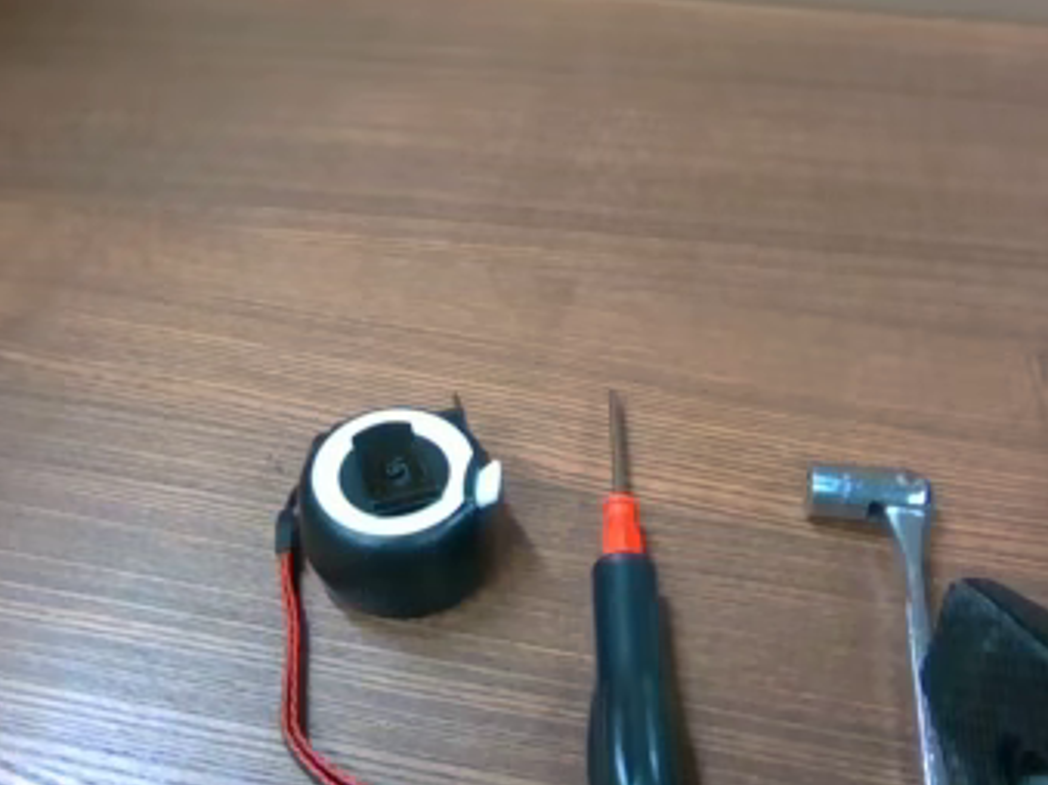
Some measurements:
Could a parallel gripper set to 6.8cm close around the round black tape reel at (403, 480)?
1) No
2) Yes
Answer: 2
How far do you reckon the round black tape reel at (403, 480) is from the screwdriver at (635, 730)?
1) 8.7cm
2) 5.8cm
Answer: 1
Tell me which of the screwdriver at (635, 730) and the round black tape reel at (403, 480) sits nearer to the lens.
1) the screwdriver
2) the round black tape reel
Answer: 1
